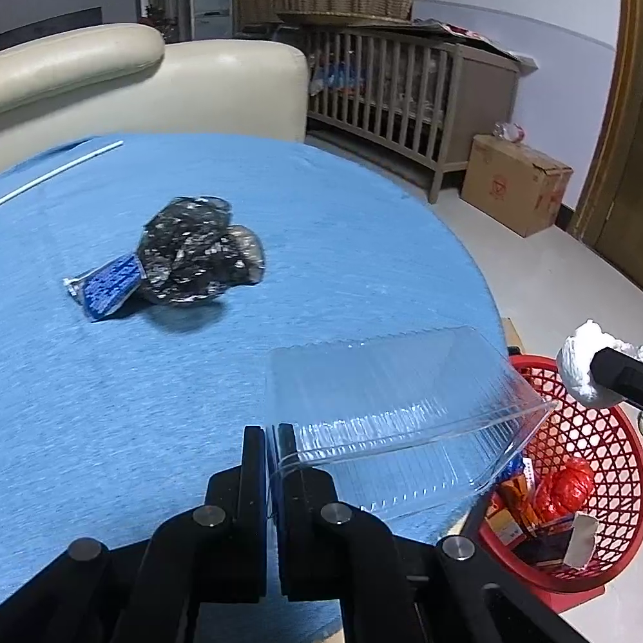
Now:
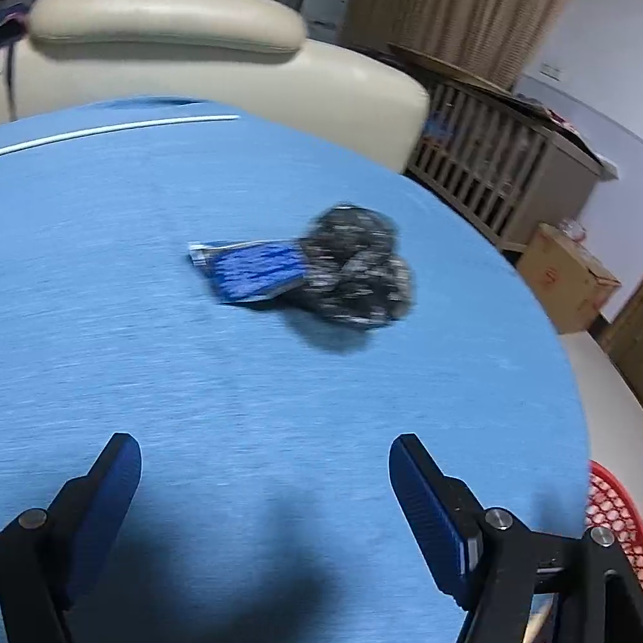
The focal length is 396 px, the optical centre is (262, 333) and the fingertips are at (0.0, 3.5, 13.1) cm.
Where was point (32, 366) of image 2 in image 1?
out of view
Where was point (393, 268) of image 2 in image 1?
[233, 240]
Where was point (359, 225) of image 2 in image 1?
[182, 216]
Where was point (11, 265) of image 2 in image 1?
out of view
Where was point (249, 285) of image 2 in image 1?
[106, 300]
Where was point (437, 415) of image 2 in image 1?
[298, 359]
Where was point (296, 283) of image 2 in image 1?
[137, 285]
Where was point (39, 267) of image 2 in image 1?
out of view
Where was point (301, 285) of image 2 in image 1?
[141, 285]
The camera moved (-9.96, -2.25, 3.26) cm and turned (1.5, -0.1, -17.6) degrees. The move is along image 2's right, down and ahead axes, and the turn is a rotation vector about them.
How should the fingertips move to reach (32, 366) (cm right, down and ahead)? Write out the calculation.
Same point in image 1: out of view, so can't triangulate
Depth ~ 20.1 cm
Right of the camera ~ -13.4 cm
Down from the camera ~ 1.9 cm
Offset = (right, down, depth) - fingertips = (-13.4, 1.9, 20.1) - (0.0, 3.5, 13.1) = (-13.4, -1.6, 7.0) cm
If I closed now, would that point be between the fingertips? no
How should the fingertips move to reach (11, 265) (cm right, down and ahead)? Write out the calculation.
Same point in image 1: out of view, so can't triangulate
Depth ~ 25.6 cm
Right of the camera ~ -19.3 cm
Down from the camera ~ -5.3 cm
Offset = (right, down, depth) - fingertips = (-19.3, -5.3, 25.6) - (0.0, 3.5, 13.1) = (-19.3, -8.8, 12.5) cm
If I closed now, would that point be between the fingertips? no
